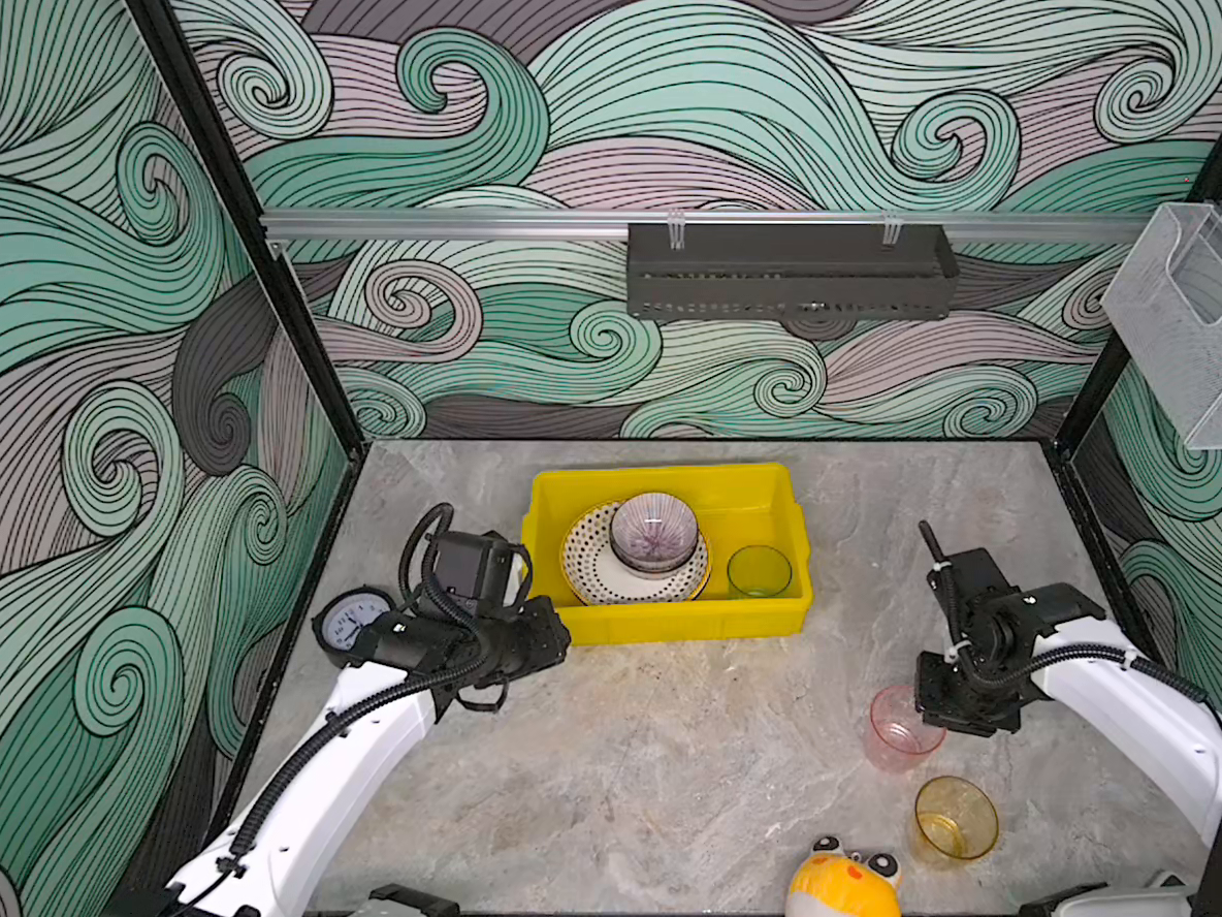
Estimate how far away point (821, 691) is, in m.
0.953
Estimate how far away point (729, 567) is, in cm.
96.6
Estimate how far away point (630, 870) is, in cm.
82.1
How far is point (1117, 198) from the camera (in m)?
0.960
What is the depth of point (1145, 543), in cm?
108.2
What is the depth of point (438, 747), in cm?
91.0
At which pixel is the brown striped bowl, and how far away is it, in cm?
(650, 532), 102.5 cm
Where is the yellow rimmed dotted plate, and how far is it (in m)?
(591, 570), 1.027 m
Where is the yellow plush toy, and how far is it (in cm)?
(843, 912), 71.8 cm
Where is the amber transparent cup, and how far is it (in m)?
(956, 826), 0.835 m
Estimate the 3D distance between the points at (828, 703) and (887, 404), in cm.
52.5
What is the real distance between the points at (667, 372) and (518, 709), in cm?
55.0
